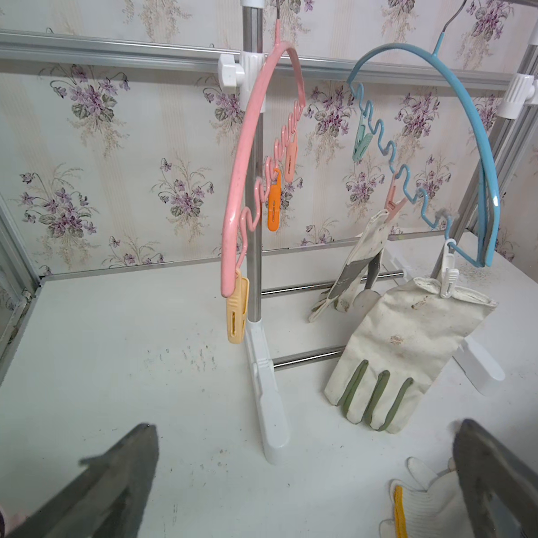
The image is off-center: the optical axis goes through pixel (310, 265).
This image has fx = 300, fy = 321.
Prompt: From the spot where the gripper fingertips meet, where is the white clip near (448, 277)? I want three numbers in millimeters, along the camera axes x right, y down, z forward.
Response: (174, -36, 277)

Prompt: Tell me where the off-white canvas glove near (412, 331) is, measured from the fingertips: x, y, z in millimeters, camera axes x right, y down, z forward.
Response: (150, 38, 335)

